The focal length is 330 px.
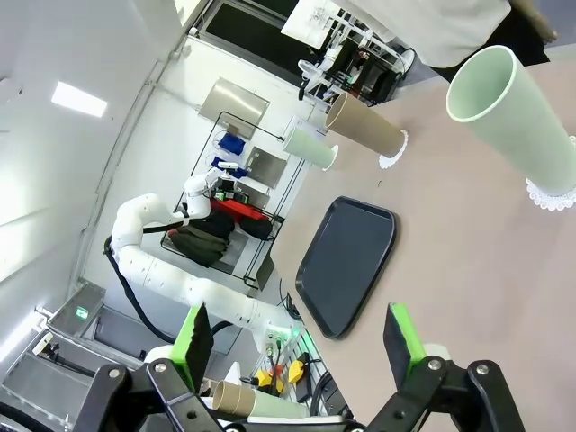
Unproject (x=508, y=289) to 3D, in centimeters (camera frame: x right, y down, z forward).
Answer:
(23.8, 6.9, 29.5)

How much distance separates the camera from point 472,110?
0.268m

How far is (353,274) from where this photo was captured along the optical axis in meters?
0.619

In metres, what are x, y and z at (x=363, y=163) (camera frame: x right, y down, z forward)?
(0.185, -0.158, 0.799)

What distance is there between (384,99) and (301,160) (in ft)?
5.657

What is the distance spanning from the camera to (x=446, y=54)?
2.114 ft

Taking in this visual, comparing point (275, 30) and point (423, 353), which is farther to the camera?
point (275, 30)

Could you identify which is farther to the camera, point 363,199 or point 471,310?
point 363,199

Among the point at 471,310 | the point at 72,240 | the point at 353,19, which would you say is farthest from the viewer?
the point at 72,240

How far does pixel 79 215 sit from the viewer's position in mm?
3463

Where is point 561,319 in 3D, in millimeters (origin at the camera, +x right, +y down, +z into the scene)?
(254, 87, 219)

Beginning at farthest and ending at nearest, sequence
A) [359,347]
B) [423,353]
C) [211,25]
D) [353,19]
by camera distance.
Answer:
1. [211,25]
2. [353,19]
3. [359,347]
4. [423,353]

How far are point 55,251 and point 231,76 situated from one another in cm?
324.9

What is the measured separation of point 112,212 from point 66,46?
9.329 feet

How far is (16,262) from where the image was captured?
2247mm

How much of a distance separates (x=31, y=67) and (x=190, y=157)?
9.165ft

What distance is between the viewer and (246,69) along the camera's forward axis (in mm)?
4178

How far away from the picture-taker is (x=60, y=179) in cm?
262.2

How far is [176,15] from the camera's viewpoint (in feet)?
10.601

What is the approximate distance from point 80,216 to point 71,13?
8.642 ft

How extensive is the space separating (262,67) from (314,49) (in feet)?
3.865

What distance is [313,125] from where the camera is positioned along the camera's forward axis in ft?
14.186

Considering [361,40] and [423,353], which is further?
[361,40]
